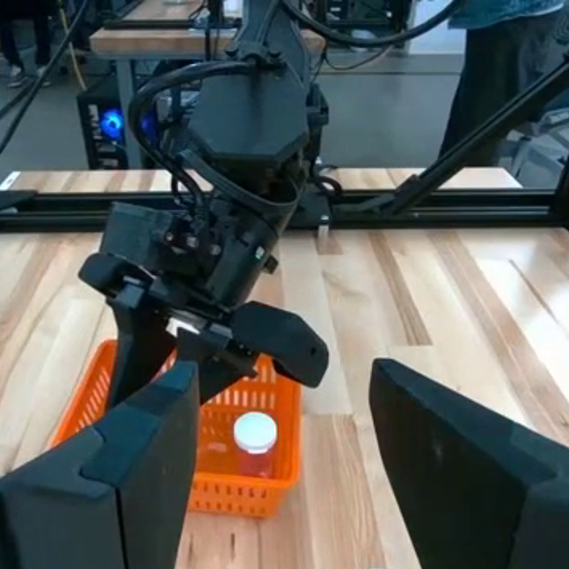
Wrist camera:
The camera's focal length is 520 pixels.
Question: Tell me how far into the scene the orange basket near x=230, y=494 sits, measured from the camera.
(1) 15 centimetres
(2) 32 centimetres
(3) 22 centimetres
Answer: 2

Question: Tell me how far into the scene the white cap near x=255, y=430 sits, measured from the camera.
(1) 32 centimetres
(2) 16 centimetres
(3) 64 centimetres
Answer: 1

